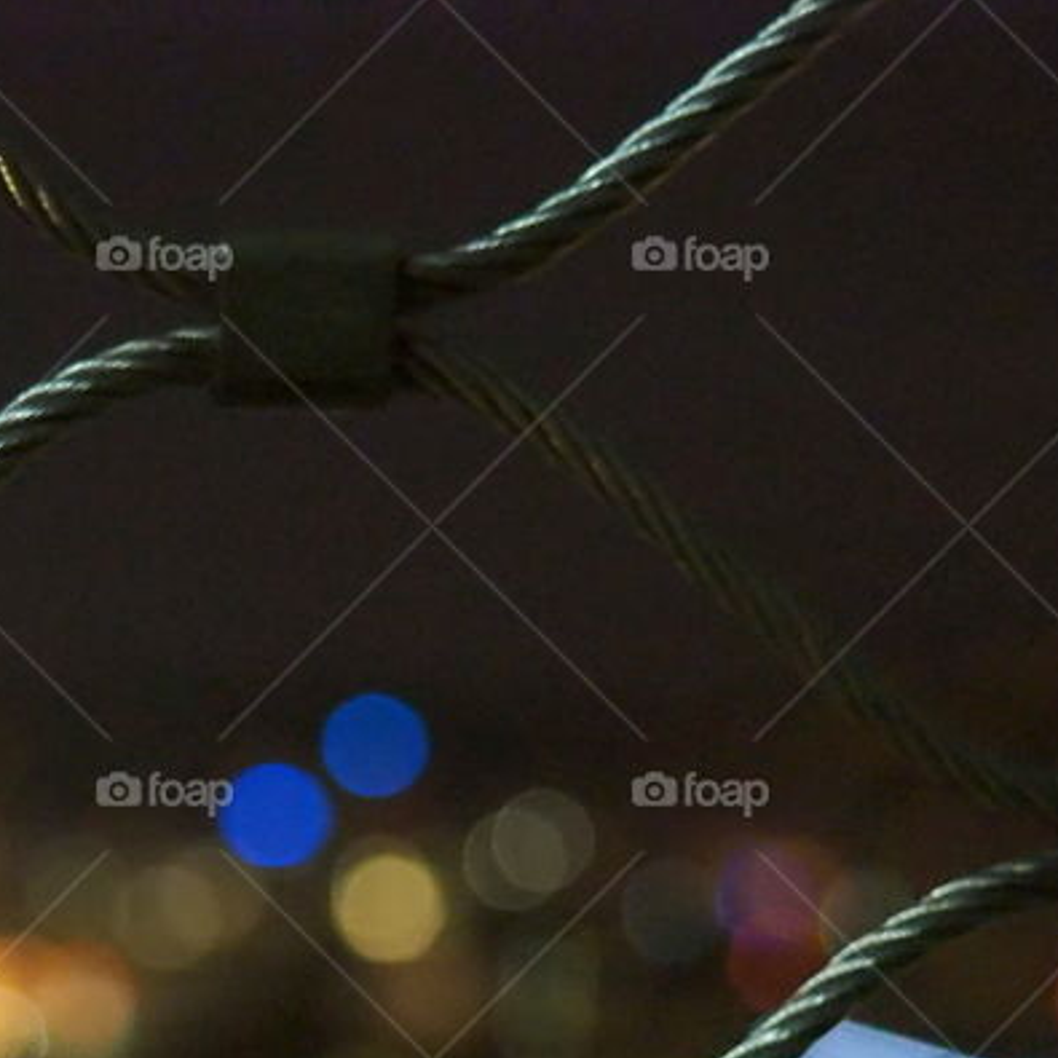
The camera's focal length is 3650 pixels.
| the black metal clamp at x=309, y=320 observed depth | 20.9 centimetres |
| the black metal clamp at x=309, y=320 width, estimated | 1.1 centimetres |
